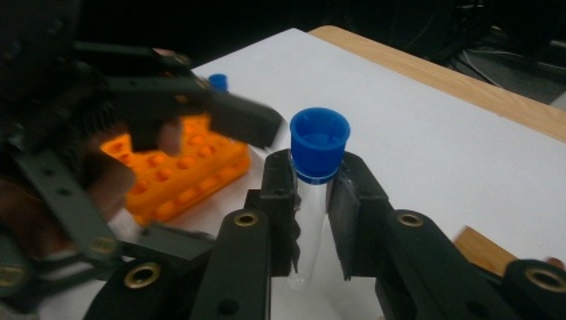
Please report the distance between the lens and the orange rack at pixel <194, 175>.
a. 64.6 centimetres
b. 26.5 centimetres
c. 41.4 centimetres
b.
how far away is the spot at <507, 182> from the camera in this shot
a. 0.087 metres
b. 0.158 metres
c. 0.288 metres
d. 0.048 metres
c.
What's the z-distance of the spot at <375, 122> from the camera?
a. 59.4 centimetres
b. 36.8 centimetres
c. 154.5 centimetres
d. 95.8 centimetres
b.
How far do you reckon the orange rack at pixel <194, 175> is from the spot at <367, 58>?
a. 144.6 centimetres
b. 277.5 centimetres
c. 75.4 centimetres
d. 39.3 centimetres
d.
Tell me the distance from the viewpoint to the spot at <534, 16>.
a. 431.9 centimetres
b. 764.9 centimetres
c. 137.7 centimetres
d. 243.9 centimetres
c.
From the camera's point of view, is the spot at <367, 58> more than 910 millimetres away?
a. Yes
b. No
b.
